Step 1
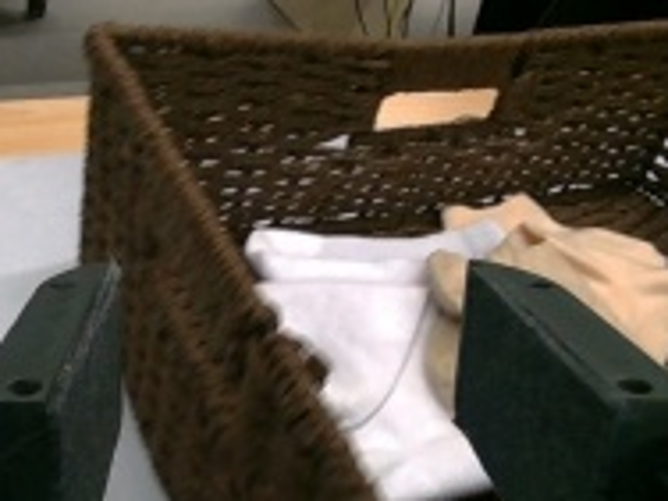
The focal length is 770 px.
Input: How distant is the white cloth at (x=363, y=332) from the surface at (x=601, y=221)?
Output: about 229 mm
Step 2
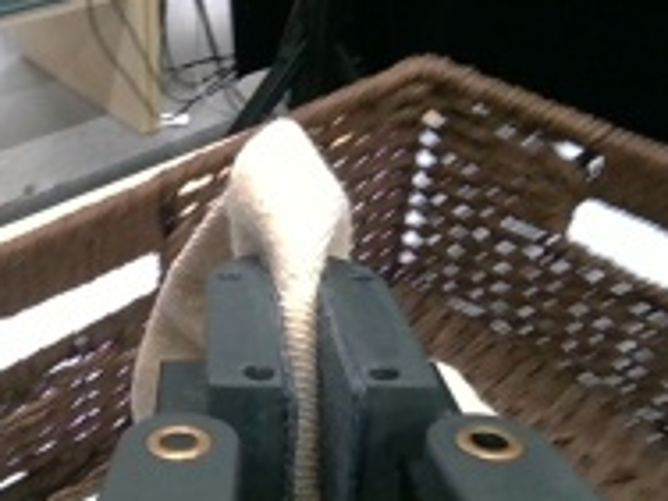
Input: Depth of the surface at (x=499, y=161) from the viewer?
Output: about 348 mm
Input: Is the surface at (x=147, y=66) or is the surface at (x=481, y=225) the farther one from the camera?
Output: the surface at (x=147, y=66)
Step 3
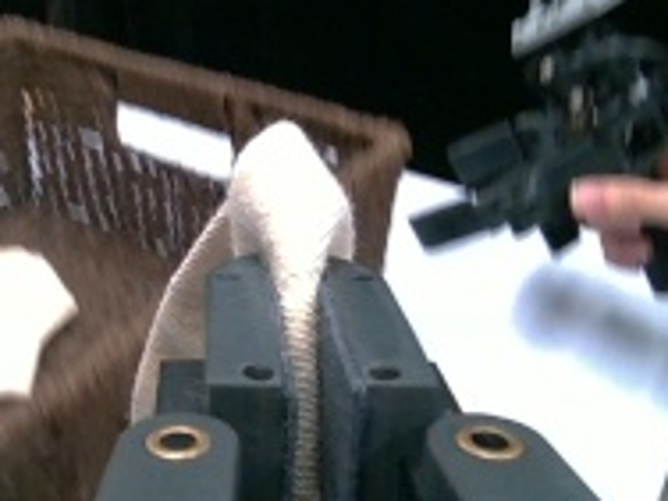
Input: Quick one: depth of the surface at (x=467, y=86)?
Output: about 1342 mm
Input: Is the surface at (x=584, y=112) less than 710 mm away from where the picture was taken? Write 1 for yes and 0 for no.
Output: 1
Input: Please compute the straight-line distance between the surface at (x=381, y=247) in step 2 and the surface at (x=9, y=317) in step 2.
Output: about 202 mm
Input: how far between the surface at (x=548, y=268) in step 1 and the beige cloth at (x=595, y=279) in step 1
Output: about 24 mm
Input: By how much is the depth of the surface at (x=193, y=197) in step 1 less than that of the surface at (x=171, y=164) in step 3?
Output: 184 mm
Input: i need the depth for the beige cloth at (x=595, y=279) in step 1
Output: about 424 mm
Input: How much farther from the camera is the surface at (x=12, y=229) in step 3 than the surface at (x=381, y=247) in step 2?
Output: 64 mm
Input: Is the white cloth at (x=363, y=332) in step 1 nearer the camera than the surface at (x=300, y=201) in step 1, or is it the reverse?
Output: the white cloth at (x=363, y=332) in step 1
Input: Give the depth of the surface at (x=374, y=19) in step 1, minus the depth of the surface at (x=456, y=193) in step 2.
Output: 1505 mm
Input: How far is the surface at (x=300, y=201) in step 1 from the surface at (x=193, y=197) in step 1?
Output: about 175 mm
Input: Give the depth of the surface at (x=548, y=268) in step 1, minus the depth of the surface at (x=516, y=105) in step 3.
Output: -880 mm
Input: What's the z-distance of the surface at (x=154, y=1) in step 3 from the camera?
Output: about 1637 mm
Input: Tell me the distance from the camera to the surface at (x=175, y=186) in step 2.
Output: about 276 mm
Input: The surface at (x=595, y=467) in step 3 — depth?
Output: about 374 mm
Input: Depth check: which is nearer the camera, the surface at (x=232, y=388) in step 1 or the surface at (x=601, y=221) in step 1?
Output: the surface at (x=232, y=388) in step 1
